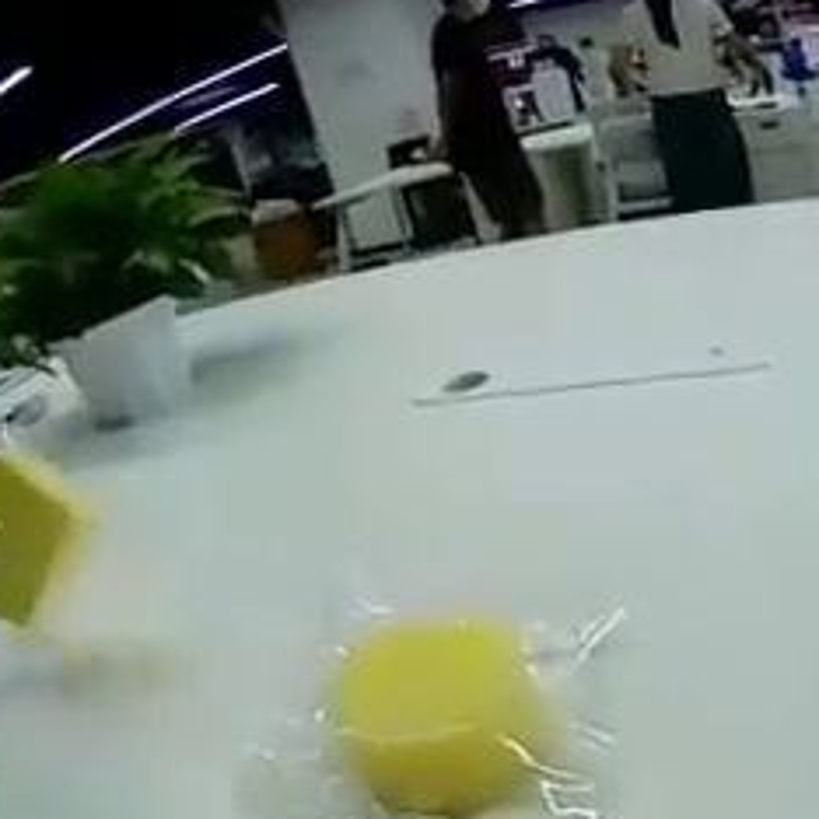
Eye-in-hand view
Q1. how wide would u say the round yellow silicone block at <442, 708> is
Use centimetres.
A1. approximately 8.0 centimetres

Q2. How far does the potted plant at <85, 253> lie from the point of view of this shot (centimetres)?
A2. approximately 73.5 centimetres

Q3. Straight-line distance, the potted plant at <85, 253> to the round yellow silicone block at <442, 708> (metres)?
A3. approximately 0.689 metres

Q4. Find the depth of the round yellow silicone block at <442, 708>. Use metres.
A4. approximately 0.246 metres

